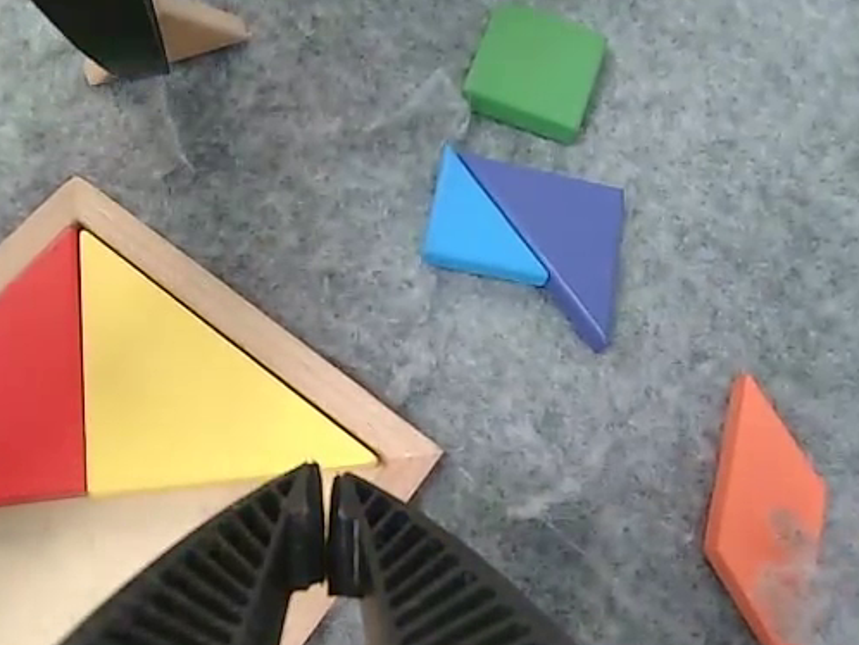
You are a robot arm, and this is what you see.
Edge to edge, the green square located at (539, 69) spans 1.4 inches.
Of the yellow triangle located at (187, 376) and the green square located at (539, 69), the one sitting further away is the green square.
